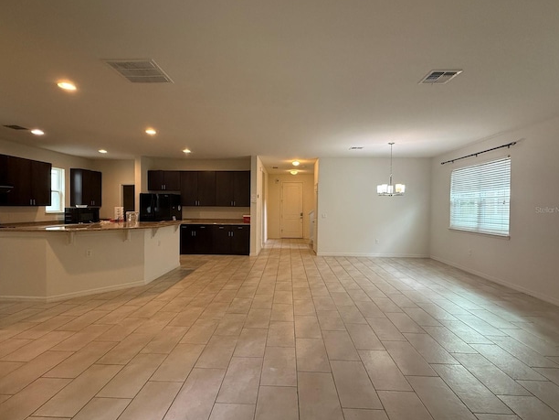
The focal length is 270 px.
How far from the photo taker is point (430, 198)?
7.27 m

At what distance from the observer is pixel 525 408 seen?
1.81 metres

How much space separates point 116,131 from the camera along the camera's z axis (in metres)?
4.84

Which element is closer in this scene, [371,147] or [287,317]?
[287,317]

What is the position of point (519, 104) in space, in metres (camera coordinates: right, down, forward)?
(3.03, -1.33, 3.41)

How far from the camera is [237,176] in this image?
7728 millimetres

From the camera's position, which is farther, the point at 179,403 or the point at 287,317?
the point at 287,317

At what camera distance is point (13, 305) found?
3518mm

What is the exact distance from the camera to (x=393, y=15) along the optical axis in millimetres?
1818

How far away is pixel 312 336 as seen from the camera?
2.78 metres

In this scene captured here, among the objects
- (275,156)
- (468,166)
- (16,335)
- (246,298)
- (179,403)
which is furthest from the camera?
(275,156)

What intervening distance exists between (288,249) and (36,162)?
661 centimetres

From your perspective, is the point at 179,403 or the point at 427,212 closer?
the point at 179,403

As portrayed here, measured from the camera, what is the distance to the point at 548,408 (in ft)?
5.95

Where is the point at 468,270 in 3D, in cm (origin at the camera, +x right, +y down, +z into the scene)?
(399, 128, 569)

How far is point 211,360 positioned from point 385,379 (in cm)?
143

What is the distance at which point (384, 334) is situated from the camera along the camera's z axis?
9.30 feet

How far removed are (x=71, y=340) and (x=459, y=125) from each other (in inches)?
230

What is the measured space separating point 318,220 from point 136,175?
17.3ft

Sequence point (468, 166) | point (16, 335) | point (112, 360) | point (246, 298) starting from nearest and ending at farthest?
point (112, 360) → point (16, 335) → point (246, 298) → point (468, 166)

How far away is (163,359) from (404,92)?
3646 mm

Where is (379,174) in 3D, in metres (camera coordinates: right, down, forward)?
(2.73, -0.97, 7.32)

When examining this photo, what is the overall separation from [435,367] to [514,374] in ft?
1.95
